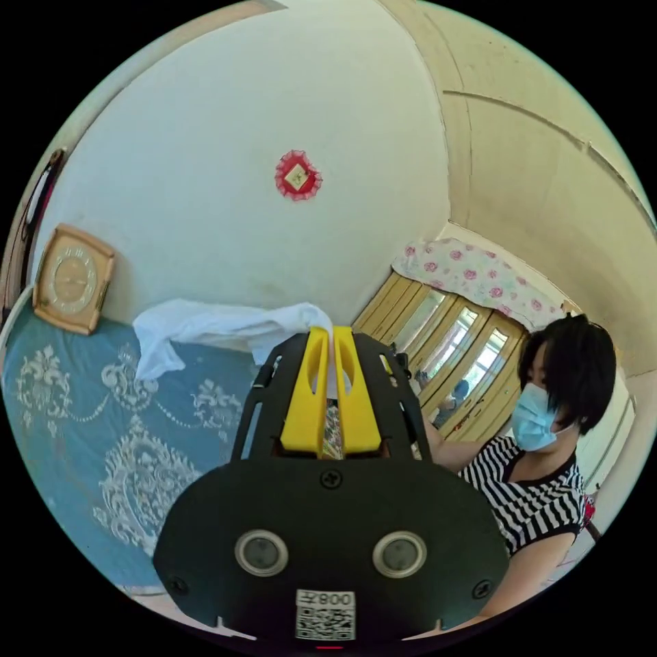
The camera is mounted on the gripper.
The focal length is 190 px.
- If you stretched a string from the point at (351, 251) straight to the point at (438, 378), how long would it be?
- Approximately 140.3 centimetres.
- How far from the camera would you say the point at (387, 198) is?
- 135.2 centimetres.
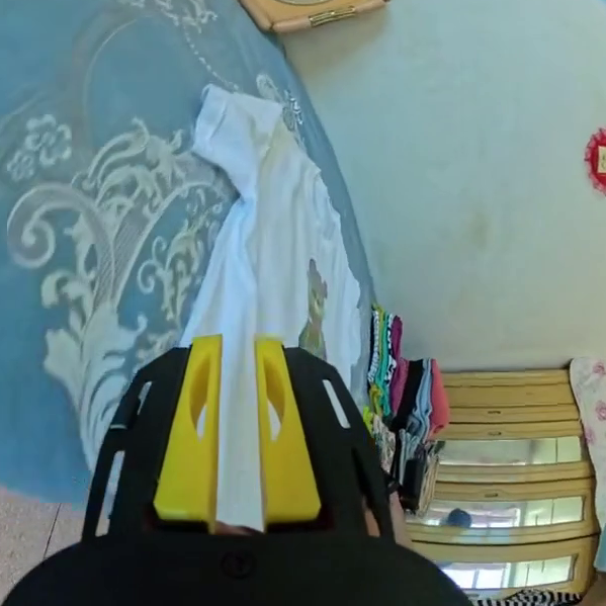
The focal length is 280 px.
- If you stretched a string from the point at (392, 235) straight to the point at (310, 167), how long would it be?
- Approximately 67.2 centimetres.
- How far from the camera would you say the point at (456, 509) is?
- 139.5 centimetres.
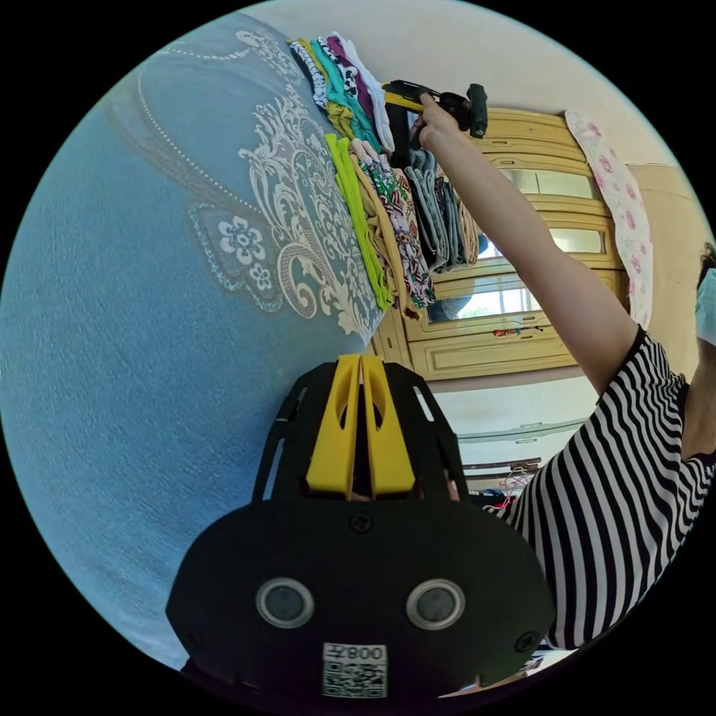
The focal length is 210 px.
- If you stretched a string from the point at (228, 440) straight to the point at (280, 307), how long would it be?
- Approximately 10.7 centimetres.
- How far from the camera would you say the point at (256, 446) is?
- 11.8 centimetres.
